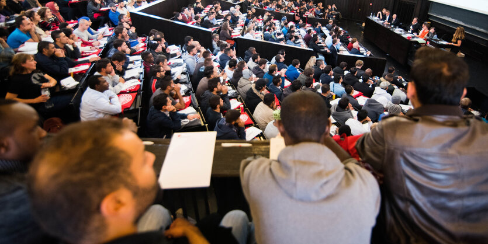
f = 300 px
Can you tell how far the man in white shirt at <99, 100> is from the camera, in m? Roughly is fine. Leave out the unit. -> 3.6
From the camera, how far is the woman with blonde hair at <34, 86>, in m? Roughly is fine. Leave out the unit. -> 3.5
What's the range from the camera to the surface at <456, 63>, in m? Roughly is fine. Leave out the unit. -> 1.6
